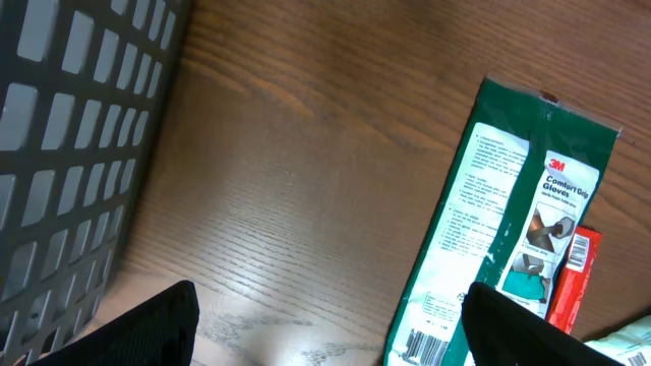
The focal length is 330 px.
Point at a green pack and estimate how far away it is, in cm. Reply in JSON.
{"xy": [530, 163], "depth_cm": 29.0}
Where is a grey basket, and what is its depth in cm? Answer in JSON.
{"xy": [89, 50], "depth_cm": 15.2}
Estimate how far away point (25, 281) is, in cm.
16.1
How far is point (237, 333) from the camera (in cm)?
30.8
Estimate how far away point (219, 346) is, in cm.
30.8
